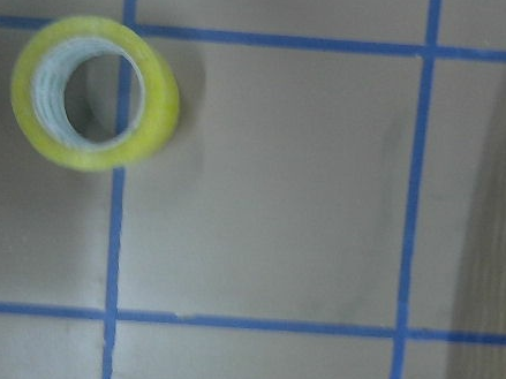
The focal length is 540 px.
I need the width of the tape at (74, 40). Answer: about 117 mm
